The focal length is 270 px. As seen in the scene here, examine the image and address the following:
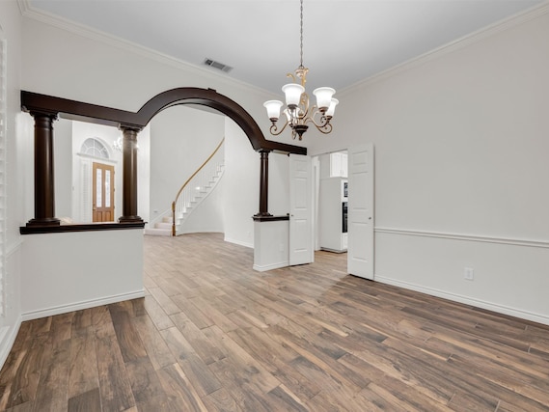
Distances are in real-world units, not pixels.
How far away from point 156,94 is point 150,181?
21.9ft

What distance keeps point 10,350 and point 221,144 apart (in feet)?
27.9

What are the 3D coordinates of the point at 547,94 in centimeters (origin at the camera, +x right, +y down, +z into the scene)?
(274, -112, 260)

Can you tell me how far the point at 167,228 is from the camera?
9435mm

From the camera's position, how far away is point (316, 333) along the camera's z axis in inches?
96.4

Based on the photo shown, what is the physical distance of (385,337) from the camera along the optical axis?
7.75ft

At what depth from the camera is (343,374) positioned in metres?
1.86

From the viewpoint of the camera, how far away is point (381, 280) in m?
3.98

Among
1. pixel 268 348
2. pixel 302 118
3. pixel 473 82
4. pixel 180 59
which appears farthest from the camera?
pixel 180 59

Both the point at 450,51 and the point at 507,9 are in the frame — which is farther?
the point at 450,51

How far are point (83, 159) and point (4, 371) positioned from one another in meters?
7.82

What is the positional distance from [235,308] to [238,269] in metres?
1.68

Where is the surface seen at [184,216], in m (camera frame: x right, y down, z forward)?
(-3.13, 0.38, 9.60)

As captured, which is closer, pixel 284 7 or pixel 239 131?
pixel 284 7

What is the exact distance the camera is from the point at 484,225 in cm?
300

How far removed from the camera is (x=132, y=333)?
8.21 feet

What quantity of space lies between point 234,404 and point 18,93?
3.38 meters

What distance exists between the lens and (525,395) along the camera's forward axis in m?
1.63

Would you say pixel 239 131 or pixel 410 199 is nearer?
pixel 410 199

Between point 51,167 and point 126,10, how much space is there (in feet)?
6.04

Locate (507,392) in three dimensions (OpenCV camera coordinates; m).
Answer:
(1.48, 1.18, 1.66)

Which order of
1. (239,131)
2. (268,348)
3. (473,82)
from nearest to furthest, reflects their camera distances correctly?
(268,348) < (473,82) < (239,131)

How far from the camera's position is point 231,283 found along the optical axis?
396cm
